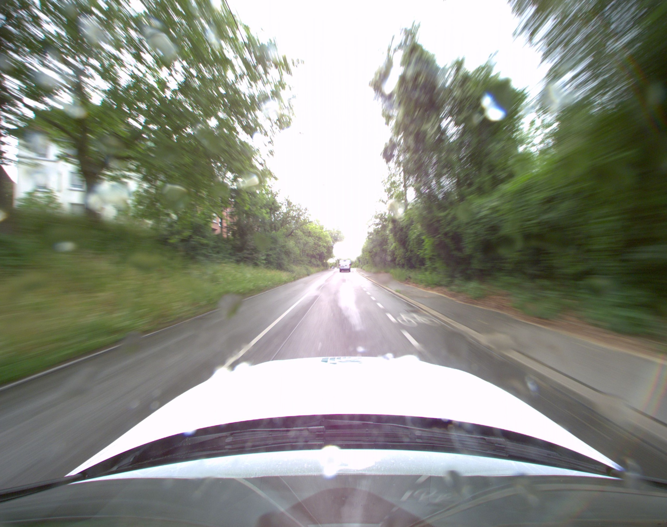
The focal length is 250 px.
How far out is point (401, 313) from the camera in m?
7.48

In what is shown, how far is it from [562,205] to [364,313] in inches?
210

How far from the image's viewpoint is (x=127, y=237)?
12142mm

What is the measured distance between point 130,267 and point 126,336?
4271mm

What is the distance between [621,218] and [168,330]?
10683mm

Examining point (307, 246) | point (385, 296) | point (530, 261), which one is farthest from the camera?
point (307, 246)

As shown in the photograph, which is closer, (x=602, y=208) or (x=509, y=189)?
(x=602, y=208)

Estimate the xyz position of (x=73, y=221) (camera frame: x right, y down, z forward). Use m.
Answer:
(-11.19, -1.69, 10.56)

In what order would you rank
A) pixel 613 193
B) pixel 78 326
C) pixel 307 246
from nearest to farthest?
pixel 613 193
pixel 78 326
pixel 307 246

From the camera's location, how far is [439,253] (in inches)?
487

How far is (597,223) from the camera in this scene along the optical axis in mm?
4354

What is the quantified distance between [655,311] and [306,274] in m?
34.8

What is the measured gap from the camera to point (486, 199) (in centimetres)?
884

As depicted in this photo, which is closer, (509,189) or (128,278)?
(509,189)

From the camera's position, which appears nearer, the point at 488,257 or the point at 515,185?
the point at 515,185

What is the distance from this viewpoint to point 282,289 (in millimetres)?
17506

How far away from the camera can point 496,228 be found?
8219 mm

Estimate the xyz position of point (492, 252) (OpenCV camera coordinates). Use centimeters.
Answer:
(577, -35, 931)

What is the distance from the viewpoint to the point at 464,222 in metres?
9.25

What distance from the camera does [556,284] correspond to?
6.85 meters

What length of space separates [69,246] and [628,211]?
1522cm

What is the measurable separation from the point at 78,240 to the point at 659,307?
644 inches

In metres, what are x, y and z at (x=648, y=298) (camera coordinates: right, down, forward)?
(5.39, 0.63, 4.34)
